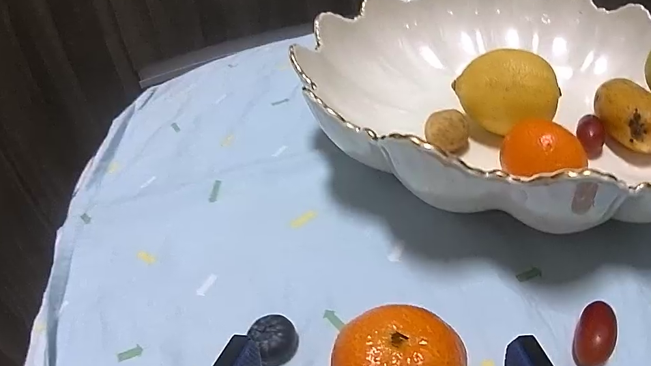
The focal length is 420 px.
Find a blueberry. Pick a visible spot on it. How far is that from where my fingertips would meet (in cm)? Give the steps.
Where the fingertips would meet: at (381, 342), depth ≈ 13.1 cm
Blueberry: at (275, 336), depth ≈ 15.8 cm
Forward = object depth - fingertip depth = 15.8 - 13.1 = 2.7 cm
Right of the fingertips ≈ -4.2 cm
Down from the fingertips ≈ 0.6 cm
Distance = √(forward² + right² + down²) = √(2.7² + (-4.2)² + 0.6²) = 5.0 cm
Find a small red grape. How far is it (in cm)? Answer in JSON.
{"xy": [597, 327], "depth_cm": 14.6}
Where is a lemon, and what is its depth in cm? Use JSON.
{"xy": [506, 87], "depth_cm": 21.1}
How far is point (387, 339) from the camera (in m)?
0.127
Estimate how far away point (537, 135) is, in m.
0.181
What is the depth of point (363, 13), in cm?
28.7
